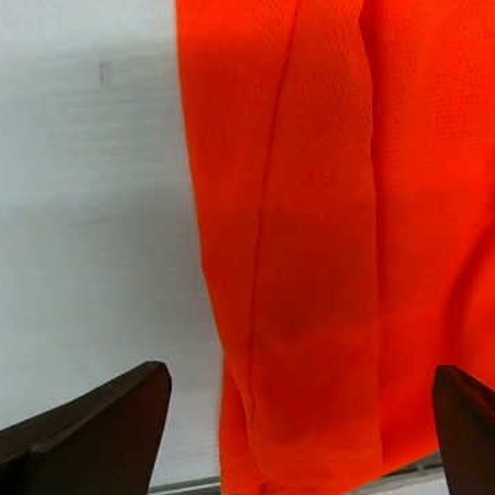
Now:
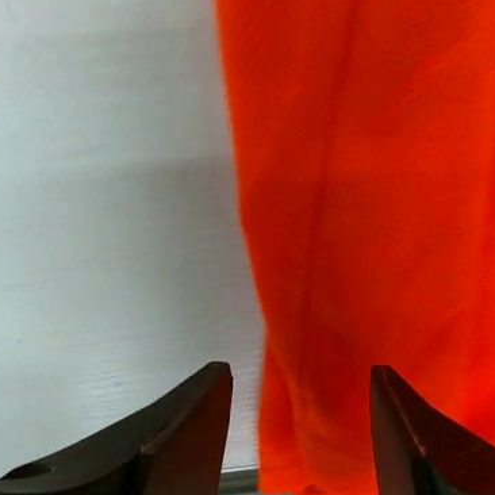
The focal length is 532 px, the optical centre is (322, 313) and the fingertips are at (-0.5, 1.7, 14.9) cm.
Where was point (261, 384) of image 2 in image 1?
[220, 398]
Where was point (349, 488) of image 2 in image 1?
[299, 483]
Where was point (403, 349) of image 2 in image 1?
[331, 363]
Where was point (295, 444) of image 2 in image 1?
[249, 446]
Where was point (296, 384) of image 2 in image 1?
[247, 392]
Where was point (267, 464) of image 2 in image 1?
[225, 468]
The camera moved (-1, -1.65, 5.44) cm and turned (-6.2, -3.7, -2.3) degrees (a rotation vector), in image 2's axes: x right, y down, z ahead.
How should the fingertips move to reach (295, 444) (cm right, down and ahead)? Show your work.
In image 1: (249, 446)
Lens distortion: small
Corrected for the turn = (249, 446) rotated by (6.2, 3.7, 2.3) degrees = (281, 383)
Parallax in y = 383 − 444 = -61 px
Pixels from centre = 383 − 313 = 70 px
Depth = (focal length × move down − pixels from centre × move ahead) ÷ parallax = (532 × (-1.65) − 70 × 5.44) ÷ (-61) = (-877.8 − 380.8) ÷ (-61) = -1258.6 ÷ (-61) = 20.6 cm
Right of the camera = (x − centre x) × depth ÷ focal length = (295 − 322) × 20.6 ÷ 532 = -1.0 cm
Down from the camera = (y − centre y) × depth ÷ focal length = (444 − 313) × 20.6 ÷ 532 = 5.1 cm
Offset = (right, down, depth) − fingertips = (-1.0, 5.1, 20.6) − (-0.5, 1.7, 14.9) = (-0.5, 3.4, 5.7) cm
Between the fingers? no
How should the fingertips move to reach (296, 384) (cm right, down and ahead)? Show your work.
In image 1: (247, 392)
Lens distortion: small
Corrected for the turn = (247, 392) rotated by (6.2, 3.7, 2.3) degrees = (280, 331)
Parallax in y = 331 − 384 = -53 px
Pixels from centre = 331 − 313 = 18 px
Depth = (focal length × move down − pixels from centre × move ahead) ÷ parallax = (532 × (-1.65) − 18 × 5.44) ÷ (-53) = (-877.8 − 97.92) ÷ (-53) = -975.72 ÷ (-53) = 18.4 cm
Right of the camera = (x − centre x) × depth ÷ focal length = (296 − 322) × 18.4 ÷ 532 = -0.9 cm
Down from the camera = (y − centre y) × depth ÷ focal length = (384 − 313) × 18.4 ÷ 532 = 2.5 cm
Offset = (right, down, depth) − fingertips = (-0.9, 2.5, 18.4) − (-0.5, 1.7, 14.9) = (-0.4, 0.8, 3.5) cm
Between the fingers? no
